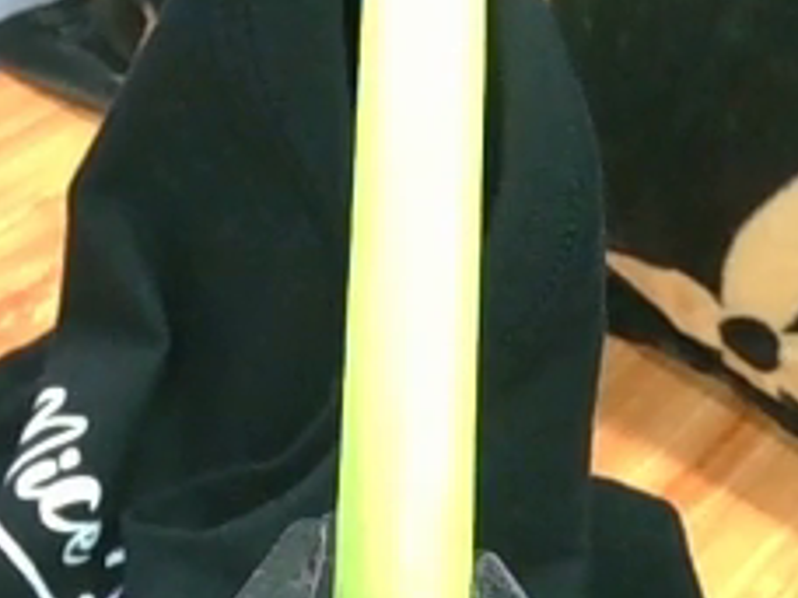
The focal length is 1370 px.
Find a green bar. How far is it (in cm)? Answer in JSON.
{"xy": [418, 250], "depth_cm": 12.2}
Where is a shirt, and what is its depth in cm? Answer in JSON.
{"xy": [183, 337], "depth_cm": 24.1}
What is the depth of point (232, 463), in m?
0.24
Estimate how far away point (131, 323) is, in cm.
24.5
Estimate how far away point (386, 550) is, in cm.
11.4
